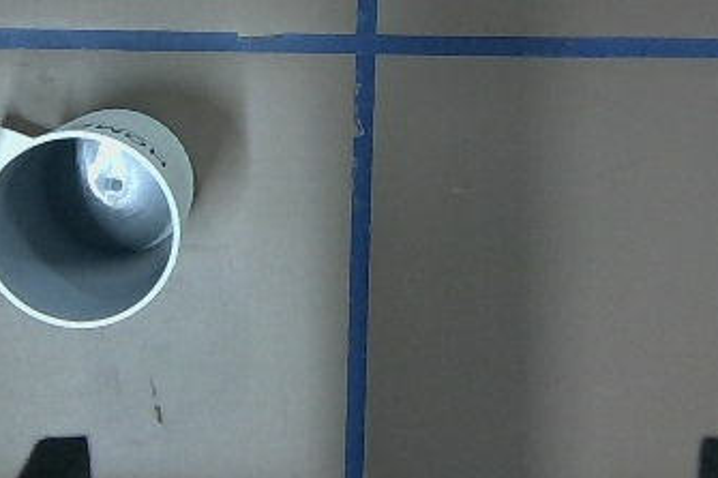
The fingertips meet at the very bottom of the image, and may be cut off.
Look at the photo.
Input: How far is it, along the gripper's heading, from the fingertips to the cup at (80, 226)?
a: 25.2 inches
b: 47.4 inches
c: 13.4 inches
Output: c
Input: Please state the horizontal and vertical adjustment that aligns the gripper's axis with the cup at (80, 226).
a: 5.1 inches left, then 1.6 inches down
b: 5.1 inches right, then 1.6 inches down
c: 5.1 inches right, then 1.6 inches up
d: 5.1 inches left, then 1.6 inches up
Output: a
